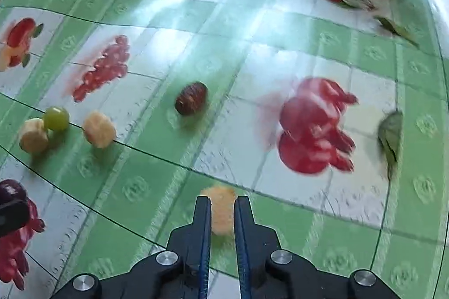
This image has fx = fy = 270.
Q1. From this vantage point, how far off is the green grape? Give it in mm.
A1. 217

Q2. Give me the width of the brown rough-skinned fruit, please. Give it in mm.
A2. 21

Q3. how big is the brown rough-skinned fruit lengthwise
Give it in mm.
A3. 30

Q4. Along the viewing direction, how far away is the brown rough-skinned fruit? Give it in mm.
A4. 204

